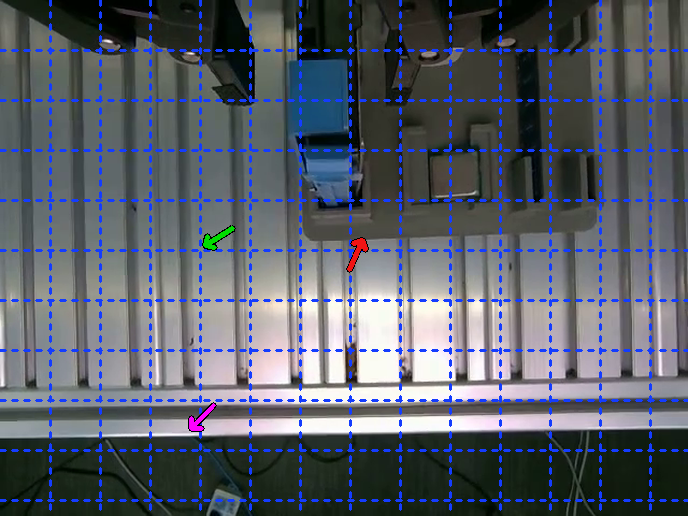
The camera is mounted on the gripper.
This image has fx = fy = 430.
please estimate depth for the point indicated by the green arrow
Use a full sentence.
From the lens, the point indicated by the green arrow is about 31 cm away.
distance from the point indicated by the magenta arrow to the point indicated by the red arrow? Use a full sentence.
A straight line from the point indicated by the magenta arrow to the point indicated by the red arrow would be 19 cm long.
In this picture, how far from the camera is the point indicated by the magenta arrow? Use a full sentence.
Measured from the camera, the point indicated by the magenta arrow is 31 cm away.
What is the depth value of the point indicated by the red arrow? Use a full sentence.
From the lens, the point indicated by the red arrow is about 30 cm away.
